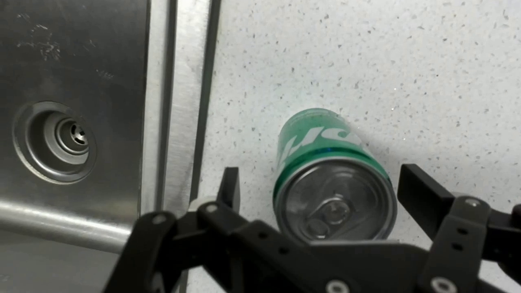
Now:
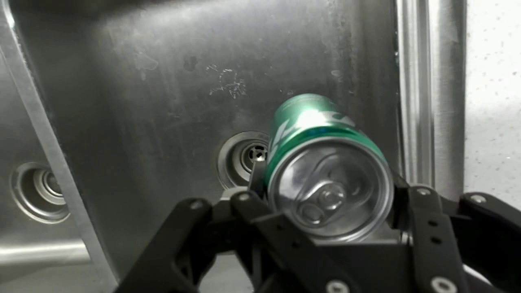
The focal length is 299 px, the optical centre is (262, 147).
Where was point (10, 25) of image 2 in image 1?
out of view
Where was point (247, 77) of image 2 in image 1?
[63, 43]
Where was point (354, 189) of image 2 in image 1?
moved
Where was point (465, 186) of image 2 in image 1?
hidden
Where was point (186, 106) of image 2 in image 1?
out of view
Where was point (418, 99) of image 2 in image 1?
[157, 122]
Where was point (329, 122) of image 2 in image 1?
moved
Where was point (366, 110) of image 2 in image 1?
hidden
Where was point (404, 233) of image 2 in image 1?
on the gripper
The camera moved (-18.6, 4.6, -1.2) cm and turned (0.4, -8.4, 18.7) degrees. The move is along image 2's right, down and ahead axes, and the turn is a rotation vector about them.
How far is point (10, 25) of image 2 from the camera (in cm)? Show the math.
In image 1: out of view, so can't triangulate
Depth by eye: about 28.4 cm
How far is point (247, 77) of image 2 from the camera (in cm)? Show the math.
In image 1: (63, 43)
Lens distortion: small
Corrected for the turn = (63, 43) rotated by (-0.4, 8.4, -18.7) degrees = (101, 111)
Disparity in x = 101 - 247 = -146 px
Pixels from centre = 101 - 262 = -161 px
Depth = (focal length * move right - pixels from centre * move ahead) / disparity = (299 * (-18.6) - (-161) * (-1.2)) / (-146) = (-5561.4 - 193.2) / (-146) = -5754.6 / (-146) = 39.4 cm
